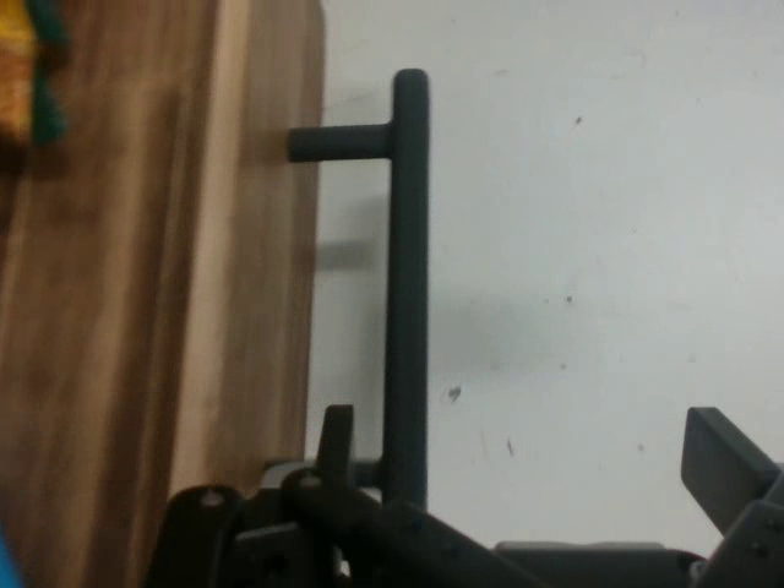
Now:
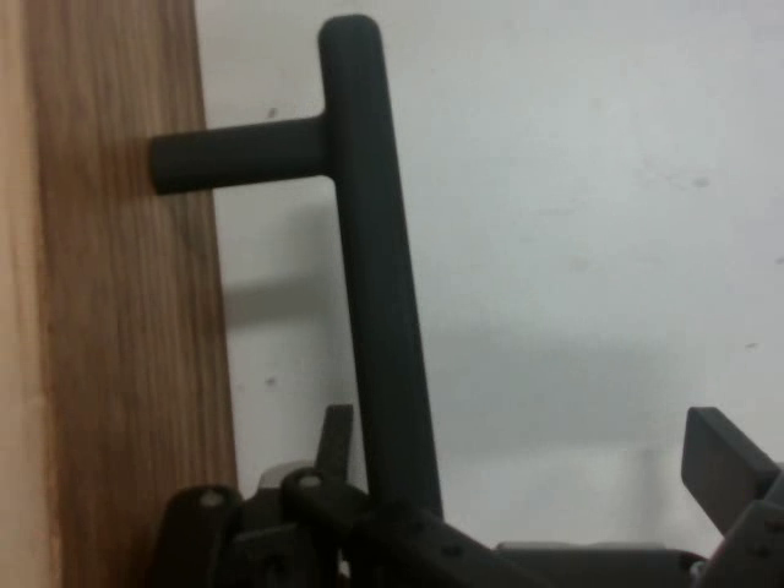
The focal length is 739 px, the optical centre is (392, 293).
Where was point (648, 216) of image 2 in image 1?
out of view
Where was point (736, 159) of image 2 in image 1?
out of view
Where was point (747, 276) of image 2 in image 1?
out of view
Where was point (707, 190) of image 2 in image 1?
out of view
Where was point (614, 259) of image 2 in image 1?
out of view
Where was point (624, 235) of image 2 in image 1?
out of view
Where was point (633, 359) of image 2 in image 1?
out of view
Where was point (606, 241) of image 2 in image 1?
out of view
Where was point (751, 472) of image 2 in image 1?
on the gripper
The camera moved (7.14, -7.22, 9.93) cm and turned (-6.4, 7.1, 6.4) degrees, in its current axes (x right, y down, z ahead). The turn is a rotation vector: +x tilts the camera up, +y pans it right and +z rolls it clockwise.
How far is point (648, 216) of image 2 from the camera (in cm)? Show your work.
Same point in image 1: out of view, so can't triangulate
Estimated depth ≈ 23.6 cm
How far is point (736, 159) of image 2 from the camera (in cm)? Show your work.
Same point in image 1: out of view, so can't triangulate
Estimated depth ≈ 23.7 cm
